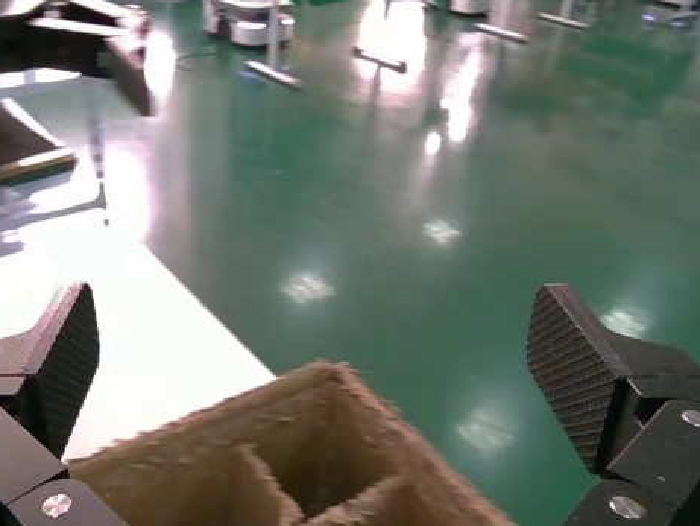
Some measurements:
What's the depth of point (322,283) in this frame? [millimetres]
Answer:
2270 millimetres.
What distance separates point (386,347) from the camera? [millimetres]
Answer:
2033 millimetres.
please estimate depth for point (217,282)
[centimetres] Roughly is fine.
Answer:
221 centimetres.
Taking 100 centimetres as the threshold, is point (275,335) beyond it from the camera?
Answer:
Yes.
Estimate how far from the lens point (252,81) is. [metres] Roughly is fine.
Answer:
3.96 metres.
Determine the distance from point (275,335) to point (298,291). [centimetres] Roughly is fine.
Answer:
25 centimetres.
